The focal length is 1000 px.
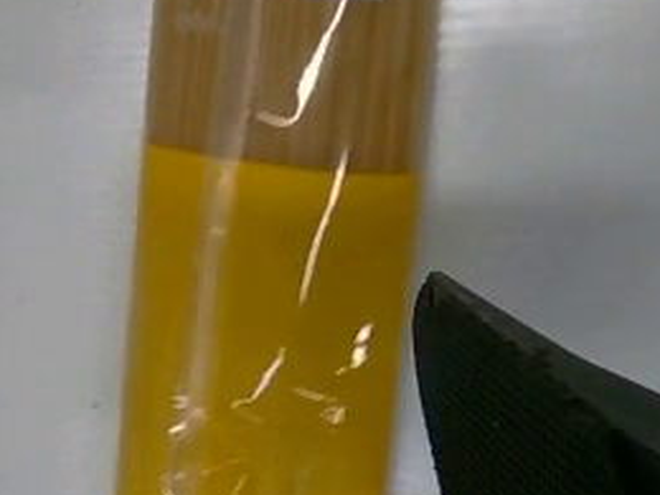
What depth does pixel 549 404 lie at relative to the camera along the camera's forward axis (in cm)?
10.2

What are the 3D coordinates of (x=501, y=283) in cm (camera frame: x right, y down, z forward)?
(4.7, 0.9, 29.6)

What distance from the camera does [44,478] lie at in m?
0.33

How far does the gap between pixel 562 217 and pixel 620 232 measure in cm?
1.6

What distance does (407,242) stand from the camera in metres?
0.28

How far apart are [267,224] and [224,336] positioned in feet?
0.11

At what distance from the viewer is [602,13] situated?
11.01 inches

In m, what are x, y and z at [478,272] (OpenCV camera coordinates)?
(0.041, 0.007, 0.296)

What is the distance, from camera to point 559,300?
0.966ft

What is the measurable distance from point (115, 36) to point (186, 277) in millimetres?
81

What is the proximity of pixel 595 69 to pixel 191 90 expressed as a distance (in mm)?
109

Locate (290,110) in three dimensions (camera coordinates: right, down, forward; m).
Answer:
(-0.011, -0.037, 0.266)

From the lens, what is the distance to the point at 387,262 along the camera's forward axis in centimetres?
28.1

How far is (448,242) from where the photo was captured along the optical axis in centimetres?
29.6

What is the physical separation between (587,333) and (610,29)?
0.275 ft

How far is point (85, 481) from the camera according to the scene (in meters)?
0.33

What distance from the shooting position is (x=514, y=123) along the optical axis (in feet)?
0.94

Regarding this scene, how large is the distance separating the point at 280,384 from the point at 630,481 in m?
0.20
